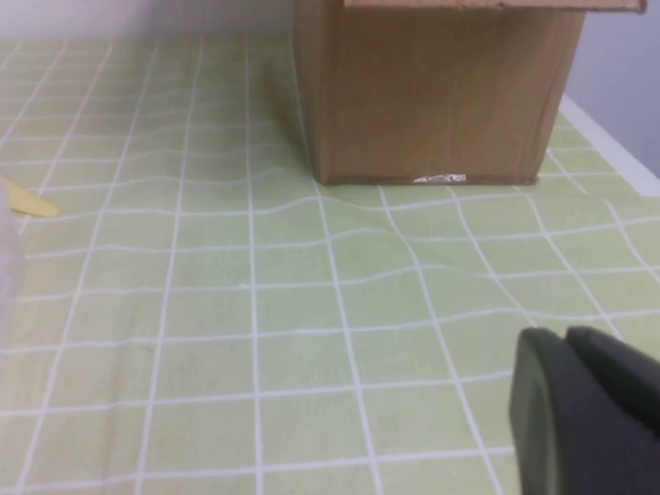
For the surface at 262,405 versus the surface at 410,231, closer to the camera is the surface at 262,405.
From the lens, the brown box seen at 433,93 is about 16.0 inches away.
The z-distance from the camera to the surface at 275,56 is 25.6 inches.
